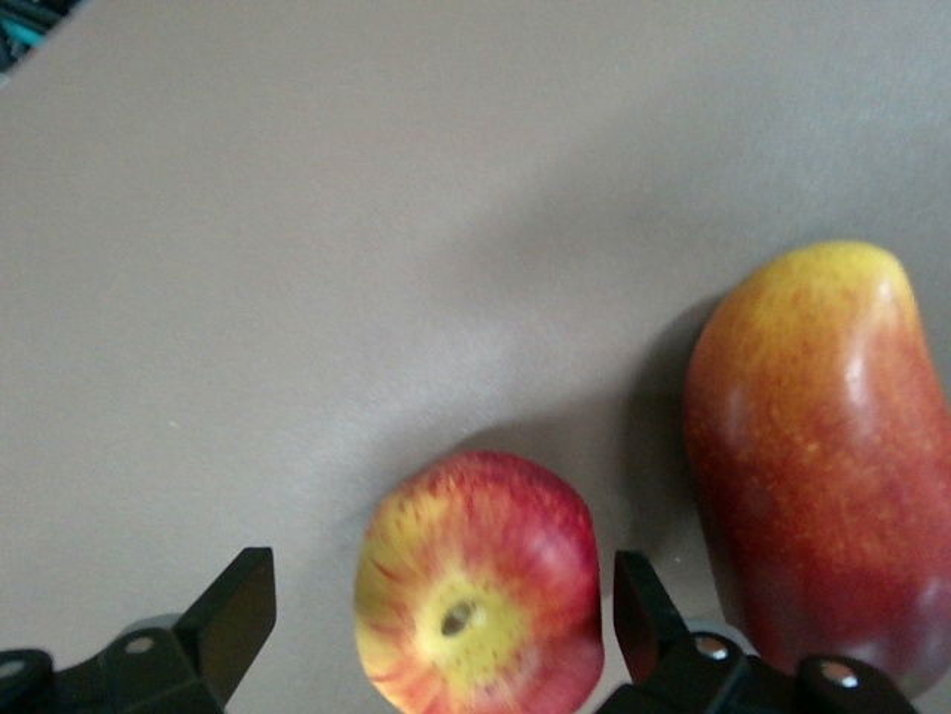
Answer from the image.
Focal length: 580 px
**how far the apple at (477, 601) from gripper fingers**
approx 0.029 m

